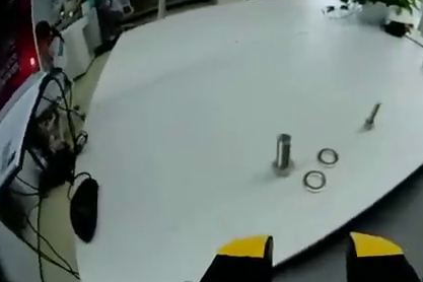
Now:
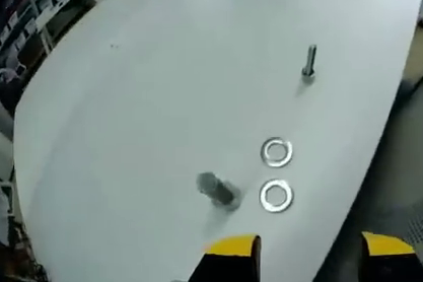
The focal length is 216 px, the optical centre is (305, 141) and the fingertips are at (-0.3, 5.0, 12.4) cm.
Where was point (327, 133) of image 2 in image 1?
[366, 162]
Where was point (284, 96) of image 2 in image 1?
[345, 131]
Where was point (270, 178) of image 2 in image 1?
[317, 170]
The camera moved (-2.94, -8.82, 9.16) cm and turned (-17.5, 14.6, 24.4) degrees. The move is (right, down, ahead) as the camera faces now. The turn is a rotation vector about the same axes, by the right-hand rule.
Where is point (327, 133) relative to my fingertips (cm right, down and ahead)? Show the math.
Match in image 1: (366, 162)
Lens distortion: small
Without the rotation = (366, 162) rotated by (17.5, -14.6, -24.4) degrees = (301, 82)
Disparity in y = 82 - 133 = -51 px
Pixels from centre = 82 - 141 = -59 px
Depth = (focal length × move down - pixels from centre × move ahead) / disparity = (216 × (-8.82) - (-59) × 9.16) / (-51) = (-1905.12 - (-540.44)) / (-51) = -1364.68 / (-51) = 26.8 cm
Right of the camera = (x - centre x) × depth / focal length = (327 - 305) × 26.8 / 216 = 2.7 cm
Down from the camera = (y - centre y) × depth / focal length = (133 - 141) × 26.8 / 216 = -1.0 cm
Offset = (right, down, depth) - fingertips = (2.7, -1.0, 26.8) - (-0.3, 5.0, 12.4) = (3.0, -6.0, 14.4) cm
If I closed now, would that point be between the fingertips? no
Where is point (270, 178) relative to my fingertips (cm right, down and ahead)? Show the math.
Match in image 1: (317, 170)
Lens distortion: small
Without the rotation = (317, 170) rotated by (17.5, -14.6, -24.4) degrees = (260, 109)
Disparity in y = 109 - 178 = -69 px
Pixels from centre = 109 - 141 = -32 px
Depth = (focal length × move down - pixels from centre × move ahead) / disparity = (216 × (-8.82) - (-32) × 9.16) / (-69) = (-1905.12 - (-293.12)) / (-69) = -1612 / (-69) = 23.4 cm
Right of the camera = (x - centre x) × depth / focal length = (270 - 305) × 23.4 / 216 = -3.8 cm
Down from the camera = (y - centre y) × depth / focal length = (178 - 141) × 23.4 / 216 = 4.0 cm
Offset = (right, down, depth) - fingertips = (-3.8, 4.0, 23.4) - (-0.3, 5.0, 12.4) = (-3.5, -1.0, 11.0) cm
If I closed now, would that point be between the fingertips? no
